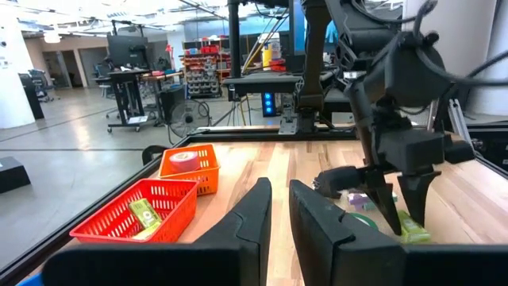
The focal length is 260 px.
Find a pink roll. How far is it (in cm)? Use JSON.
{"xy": [184, 160], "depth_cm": 57.7}
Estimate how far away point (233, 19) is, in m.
1.20
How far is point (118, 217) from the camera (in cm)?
40.8
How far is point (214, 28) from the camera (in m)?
4.63
